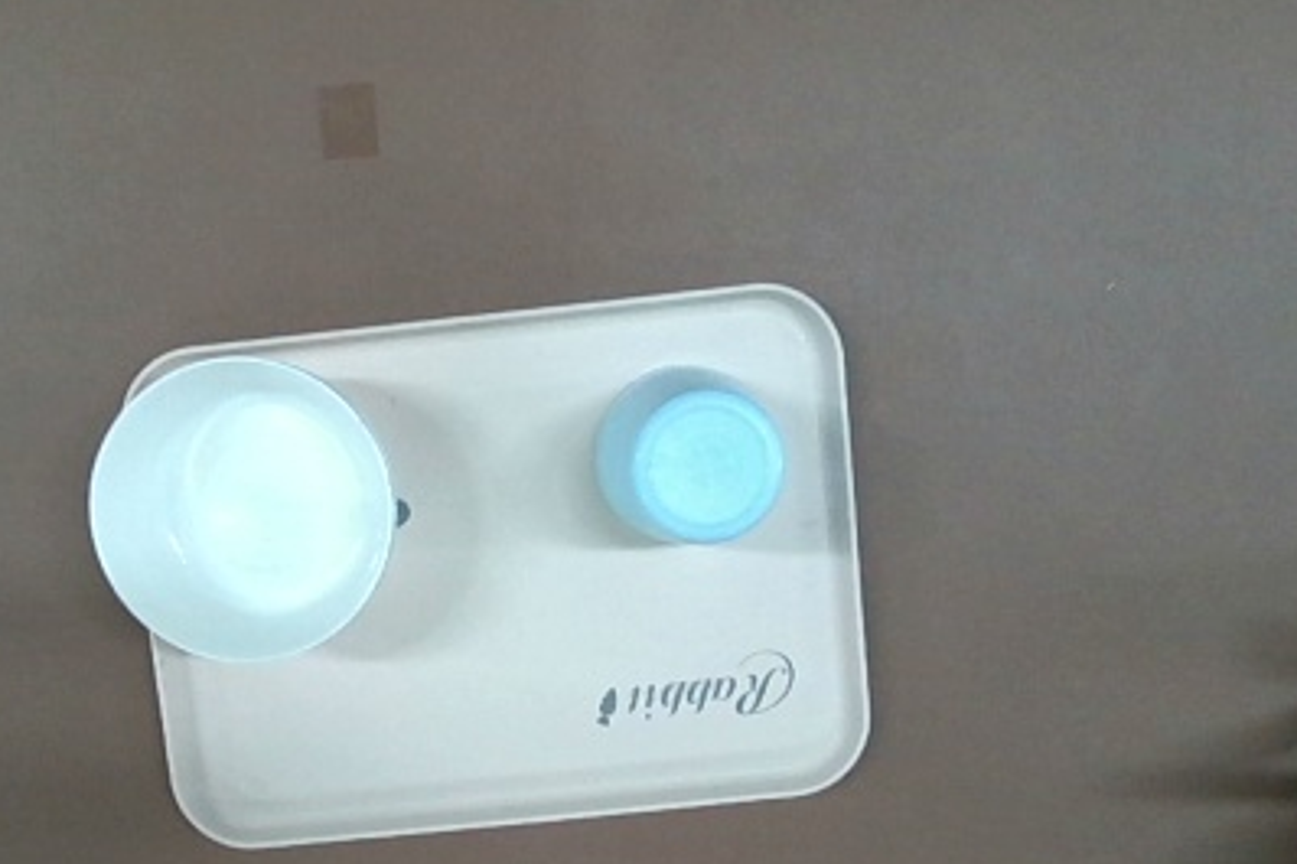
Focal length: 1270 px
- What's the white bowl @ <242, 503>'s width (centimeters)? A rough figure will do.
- 12 centimeters.
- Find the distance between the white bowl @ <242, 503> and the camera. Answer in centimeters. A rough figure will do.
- 53 centimeters.
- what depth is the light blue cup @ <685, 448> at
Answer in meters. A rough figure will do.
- 0.45 meters.
